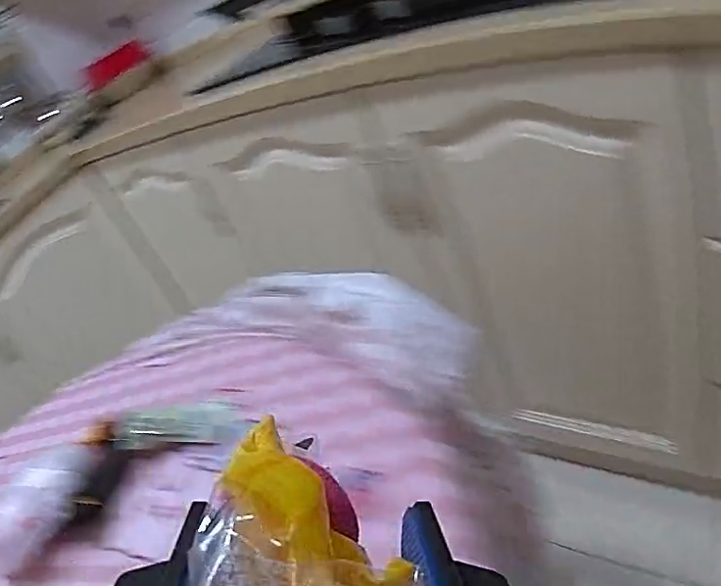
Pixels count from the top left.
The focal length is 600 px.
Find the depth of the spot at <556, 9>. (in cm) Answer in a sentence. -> The spot at <556, 9> appears at a camera distance of 57.1 centimetres.
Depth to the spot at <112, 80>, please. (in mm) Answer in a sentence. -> The spot at <112, 80> appears at a camera distance of 1641 millimetres.
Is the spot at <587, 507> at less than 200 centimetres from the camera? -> Yep.
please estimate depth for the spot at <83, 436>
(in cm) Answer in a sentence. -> In this image, the depth of the spot at <83, 436> is roughly 43.6 centimetres.
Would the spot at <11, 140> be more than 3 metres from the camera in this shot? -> Nope.
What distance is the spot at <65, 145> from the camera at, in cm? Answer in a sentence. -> The spot at <65, 145> lies at roughly 152.6 centimetres from the camera.
